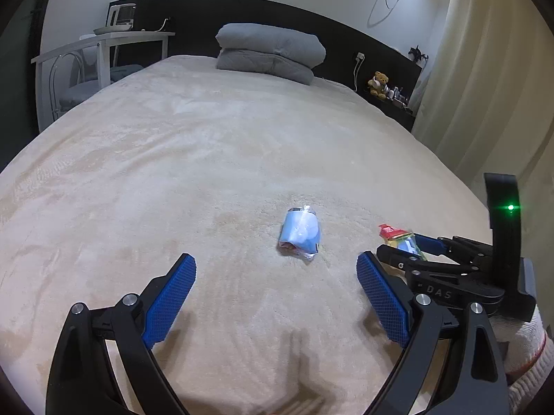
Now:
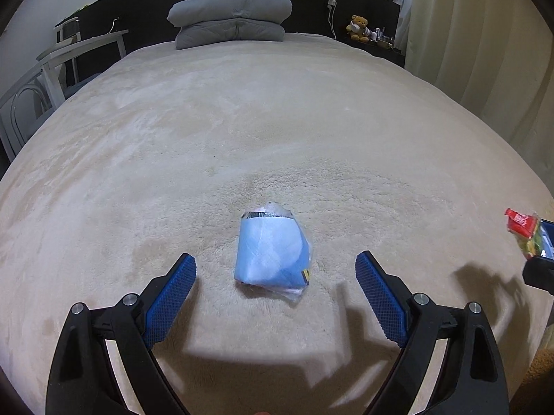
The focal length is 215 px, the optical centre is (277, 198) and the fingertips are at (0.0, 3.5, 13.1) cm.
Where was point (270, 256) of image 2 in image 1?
[303, 230]
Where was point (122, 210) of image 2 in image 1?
[204, 190]
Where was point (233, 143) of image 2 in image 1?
[278, 170]
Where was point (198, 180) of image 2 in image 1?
[256, 187]
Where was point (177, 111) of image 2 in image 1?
[235, 134]
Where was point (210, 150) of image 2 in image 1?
[263, 171]
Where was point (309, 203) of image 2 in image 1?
[320, 214]
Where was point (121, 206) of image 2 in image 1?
[202, 188]
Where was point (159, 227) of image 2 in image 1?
[234, 206]
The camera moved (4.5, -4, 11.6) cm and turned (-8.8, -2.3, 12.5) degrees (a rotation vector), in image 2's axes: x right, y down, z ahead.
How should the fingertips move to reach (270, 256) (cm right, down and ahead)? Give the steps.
In image 1: (303, 230)
Lens distortion: small
With the camera's turn undone = (303, 230) rotated by (8.8, 2.3, -12.5) degrees = (314, 190)
Parallax in y = 190 - 256 = -66 px
Pixels from centre = 190 - 198 = -8 px
Depth = (focal length * move down - pixels from centre * move ahead) / parallax = (215 * (-4) - (-8) * 11.6) / (-66) = (-860 - (-92.8)) / (-66) = -767.2 / (-66) = 11.6 cm
Right of the camera = (x - centre x) * depth / focal length = (270 - 277) * 11.6 / 215 = -0.4 cm
Down from the camera = (y - centre y) * depth / focal length = (256 - 198) * 11.6 / 215 = 3.1 cm
Offset = (right, down, depth) - fingertips = (-0.4, 3.1, 11.6) - (0.0, 3.5, 13.1) = (-0.4, -0.4, -1.5) cm
Would closing now pinch that exact spot? yes
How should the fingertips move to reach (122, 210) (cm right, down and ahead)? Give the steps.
In image 1: (204, 190)
Lens distortion: too large to triangulate
Depth ~ 14.8 cm
Right of the camera ~ -13.2 cm
Down from the camera ~ 1.0 cm
Offset = (right, down, depth) - fingertips = (-13.2, 1.0, 14.8) - (0.0, 3.5, 13.1) = (-13.2, -2.5, 1.7) cm
Would closing now pinch that exact spot? no
